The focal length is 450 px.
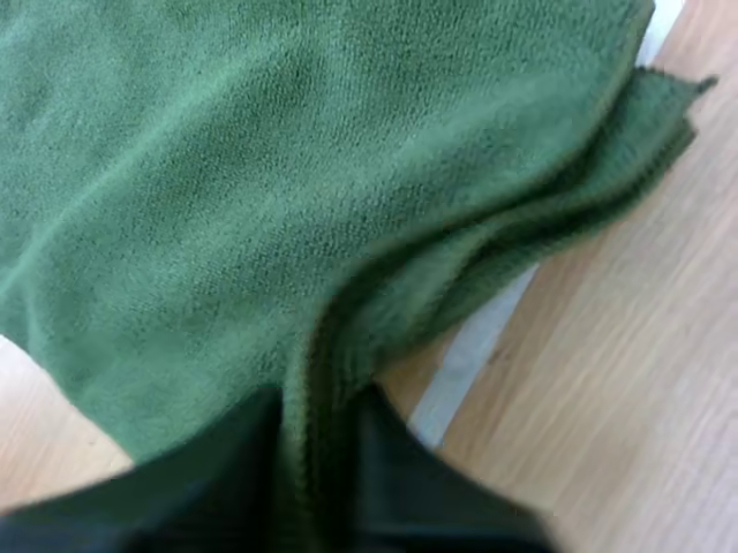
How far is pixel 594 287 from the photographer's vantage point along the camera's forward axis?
0.135 m

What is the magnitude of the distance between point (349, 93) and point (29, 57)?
16.8cm

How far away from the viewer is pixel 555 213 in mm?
125

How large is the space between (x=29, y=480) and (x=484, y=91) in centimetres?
26.3

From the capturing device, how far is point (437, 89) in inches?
5.59

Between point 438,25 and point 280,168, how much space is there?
0.070 m

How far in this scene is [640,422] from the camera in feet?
0.411

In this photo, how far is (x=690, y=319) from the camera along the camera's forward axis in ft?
0.408

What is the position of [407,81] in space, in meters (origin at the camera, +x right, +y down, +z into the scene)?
(0.011, -0.065, 0.145)

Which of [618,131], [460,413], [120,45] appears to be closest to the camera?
[618,131]

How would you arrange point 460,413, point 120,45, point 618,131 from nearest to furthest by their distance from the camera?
point 618,131 → point 460,413 → point 120,45

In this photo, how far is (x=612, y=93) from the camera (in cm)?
12.3

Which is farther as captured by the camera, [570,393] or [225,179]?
[225,179]

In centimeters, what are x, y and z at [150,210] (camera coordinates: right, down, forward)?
(-8.4, -2.6, 16.6)

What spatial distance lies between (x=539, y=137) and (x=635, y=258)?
0.046m

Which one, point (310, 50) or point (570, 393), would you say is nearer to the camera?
point (570, 393)

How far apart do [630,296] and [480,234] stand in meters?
0.049

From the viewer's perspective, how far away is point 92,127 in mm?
192

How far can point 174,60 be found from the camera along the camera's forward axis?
0.585 ft

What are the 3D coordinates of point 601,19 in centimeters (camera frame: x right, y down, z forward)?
(6.4, -7.4, 12.5)

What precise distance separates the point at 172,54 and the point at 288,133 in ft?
0.225

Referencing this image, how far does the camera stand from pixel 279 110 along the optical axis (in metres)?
0.158

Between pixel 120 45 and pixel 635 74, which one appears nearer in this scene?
pixel 635 74
